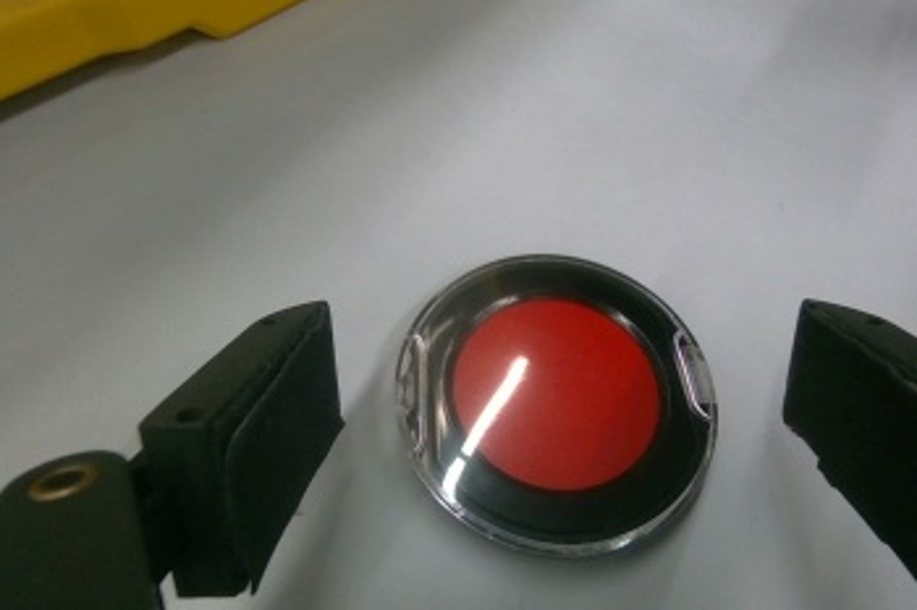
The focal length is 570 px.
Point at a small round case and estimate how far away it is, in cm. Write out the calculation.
Pixel: (556, 404)
Endpoints: (402, 405), (716, 405)
Size in the image = 716 - 402 = 314 px
True size: about 6.3 cm
Distance = focal length * true size / size in the image = 570 * 6.3 / 314 = 11.4 cm
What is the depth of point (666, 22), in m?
0.20
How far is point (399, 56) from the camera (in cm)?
17.5
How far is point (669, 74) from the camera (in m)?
0.18
